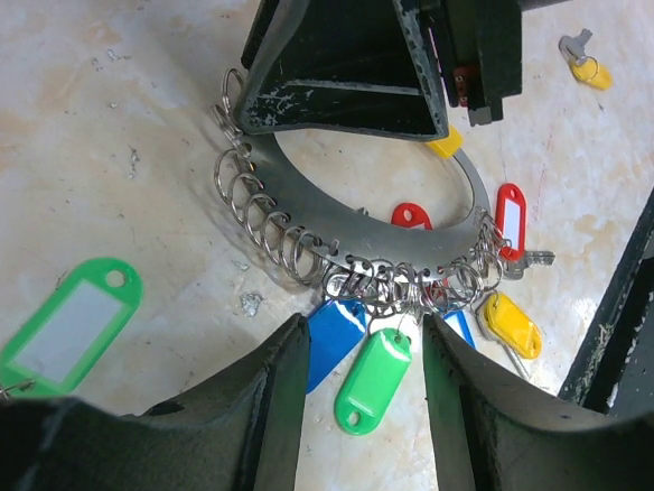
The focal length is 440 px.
In relation to the red tag at x=511, y=212, is the green tag at x=382, y=363 right or left in the image?
Left.
Which way, up or down in the image, would the red tag at x=511, y=212 have to slide to end up at the yellow tag at x=506, y=320?
Down.
I need the yellow tag at x=506, y=320 at the green tag at x=382, y=363. Do I move it left or right in the picture?
Left.
On screen, relative to the green tag at x=382, y=363, is the red tag at x=511, y=212 up or down?
Up.
